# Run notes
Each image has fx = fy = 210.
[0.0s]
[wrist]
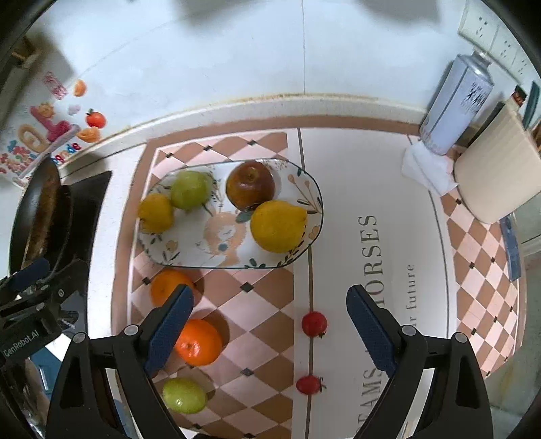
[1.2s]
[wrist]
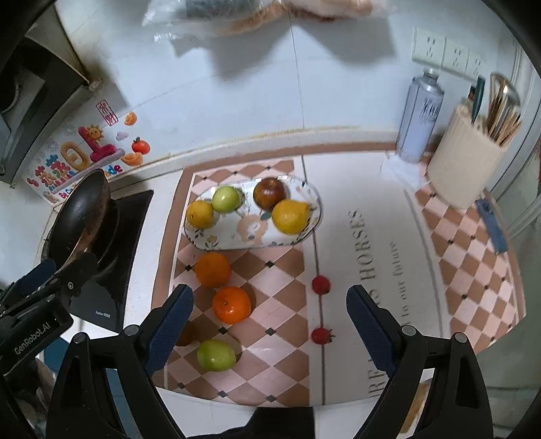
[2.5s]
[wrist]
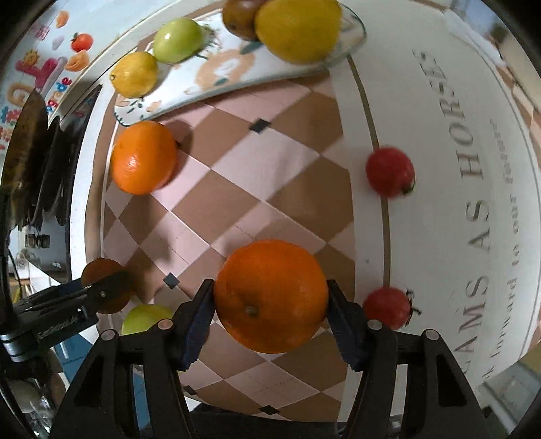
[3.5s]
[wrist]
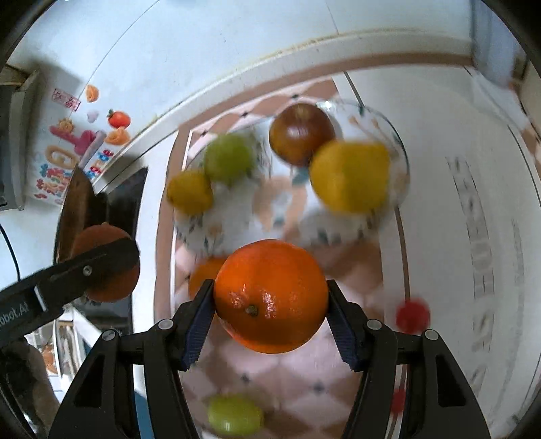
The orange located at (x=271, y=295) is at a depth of 8.3 centimeters.
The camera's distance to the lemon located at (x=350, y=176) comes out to 13.3 centimeters.
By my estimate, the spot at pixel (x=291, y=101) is 25.2 centimeters from the camera.
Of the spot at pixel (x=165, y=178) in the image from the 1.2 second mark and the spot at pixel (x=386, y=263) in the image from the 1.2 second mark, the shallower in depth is the spot at pixel (x=386, y=263) in the image from the 1.2 second mark.
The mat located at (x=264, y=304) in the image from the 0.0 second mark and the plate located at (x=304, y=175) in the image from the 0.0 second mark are 17.9 centimeters apart.
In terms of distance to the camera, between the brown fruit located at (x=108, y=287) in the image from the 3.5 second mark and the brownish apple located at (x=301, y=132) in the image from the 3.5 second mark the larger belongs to the brownish apple.
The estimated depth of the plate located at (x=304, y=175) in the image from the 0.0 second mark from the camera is 27.6 centimeters.
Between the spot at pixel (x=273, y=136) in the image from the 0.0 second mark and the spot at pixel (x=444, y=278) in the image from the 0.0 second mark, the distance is 37.2 centimeters.
